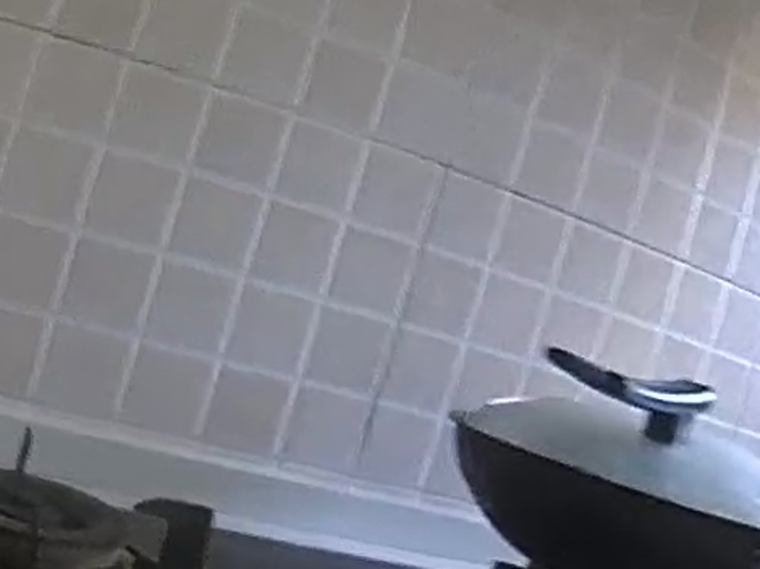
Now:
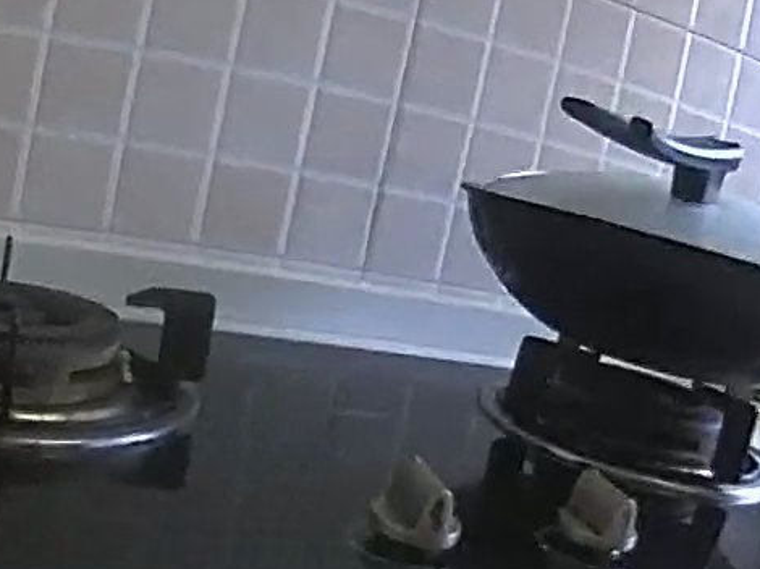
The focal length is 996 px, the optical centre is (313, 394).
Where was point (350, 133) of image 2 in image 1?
[350, 348]
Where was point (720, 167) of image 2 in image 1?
[690, 409]
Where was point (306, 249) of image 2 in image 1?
[301, 452]
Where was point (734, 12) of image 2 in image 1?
[725, 241]
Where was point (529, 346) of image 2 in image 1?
out of view
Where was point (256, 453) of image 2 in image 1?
out of view
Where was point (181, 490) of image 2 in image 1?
out of view
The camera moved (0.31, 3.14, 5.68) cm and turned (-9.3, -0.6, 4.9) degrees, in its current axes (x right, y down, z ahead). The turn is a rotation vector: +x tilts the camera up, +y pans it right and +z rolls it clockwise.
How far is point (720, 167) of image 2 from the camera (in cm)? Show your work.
In image 1: (690, 409)
Lens distortion: too large to triangulate
Depth: about 63.1 cm
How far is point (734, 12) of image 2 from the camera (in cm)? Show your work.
In image 1: (725, 241)
Lens distortion: too large to triangulate
Depth: about 90.5 cm
